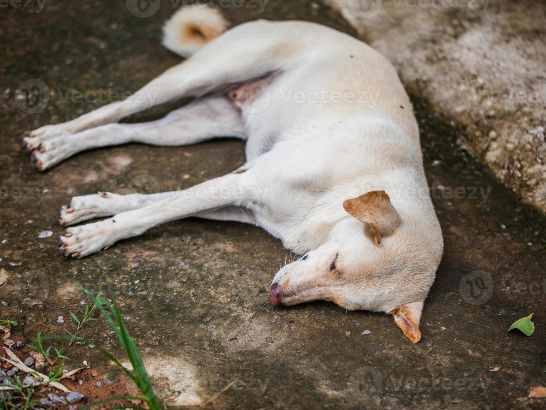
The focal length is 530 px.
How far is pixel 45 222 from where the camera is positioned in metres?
3.56

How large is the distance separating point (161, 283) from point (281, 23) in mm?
2353

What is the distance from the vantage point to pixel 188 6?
15.4 ft

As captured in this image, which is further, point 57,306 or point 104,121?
point 104,121

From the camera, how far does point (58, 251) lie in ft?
10.9

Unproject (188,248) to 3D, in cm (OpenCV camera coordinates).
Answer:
(-54, 28, 344)

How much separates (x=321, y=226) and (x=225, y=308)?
0.76 metres

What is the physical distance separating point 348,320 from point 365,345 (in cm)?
19

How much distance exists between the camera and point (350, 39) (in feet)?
13.9

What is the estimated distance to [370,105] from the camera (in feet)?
12.2

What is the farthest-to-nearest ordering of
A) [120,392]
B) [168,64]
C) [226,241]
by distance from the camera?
[168,64] > [226,241] > [120,392]

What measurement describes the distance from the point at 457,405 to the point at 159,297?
1.67 metres

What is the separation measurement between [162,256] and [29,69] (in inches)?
106

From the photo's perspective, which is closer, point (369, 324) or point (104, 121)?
point (369, 324)

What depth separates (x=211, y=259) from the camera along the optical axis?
11.0ft

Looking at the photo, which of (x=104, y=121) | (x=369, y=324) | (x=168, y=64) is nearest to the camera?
(x=369, y=324)

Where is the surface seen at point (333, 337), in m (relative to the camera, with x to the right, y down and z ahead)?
(0.32, 0.72, 2.88)

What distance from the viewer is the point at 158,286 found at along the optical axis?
313 cm

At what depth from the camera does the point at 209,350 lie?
2.75 metres

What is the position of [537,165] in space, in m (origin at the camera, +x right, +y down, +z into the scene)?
(1.99, -0.29, 3.98)

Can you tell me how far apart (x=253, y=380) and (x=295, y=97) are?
2086 millimetres

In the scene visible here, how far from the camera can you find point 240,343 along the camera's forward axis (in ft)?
9.22

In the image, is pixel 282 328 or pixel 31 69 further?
pixel 31 69
